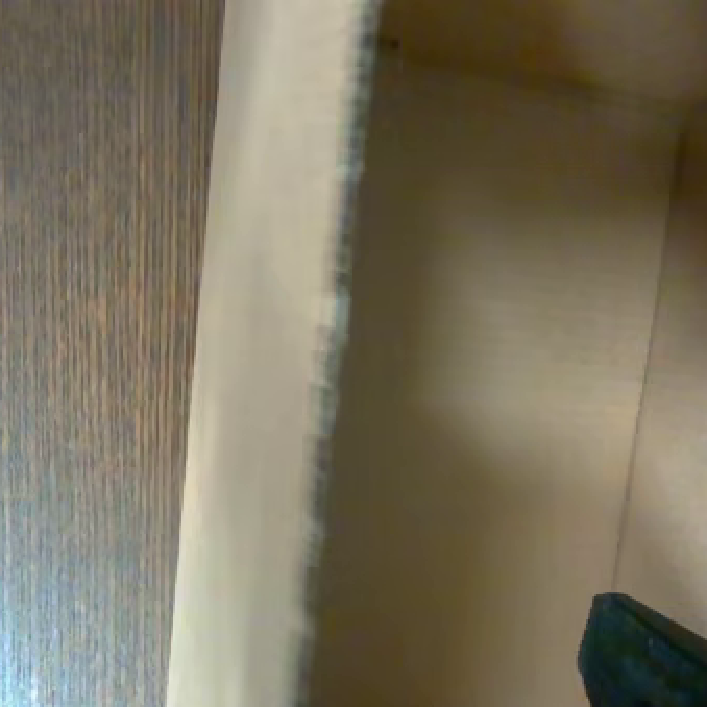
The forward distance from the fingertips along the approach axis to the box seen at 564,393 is 10.2 centimeters.
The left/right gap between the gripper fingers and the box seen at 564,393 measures 8.6 centimeters right.
